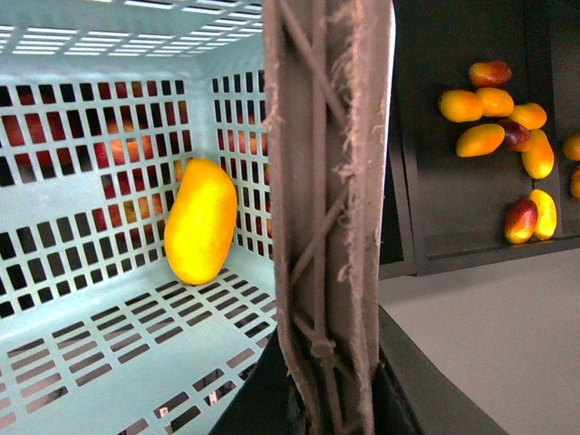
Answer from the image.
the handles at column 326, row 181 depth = 2.6 inches
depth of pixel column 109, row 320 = 11.6 inches
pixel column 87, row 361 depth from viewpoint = 10.2 inches
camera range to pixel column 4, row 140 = 9.9 inches
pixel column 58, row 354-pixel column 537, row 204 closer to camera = pixel column 58, row 354
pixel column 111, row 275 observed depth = 12.7 inches
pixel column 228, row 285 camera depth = 13.0 inches
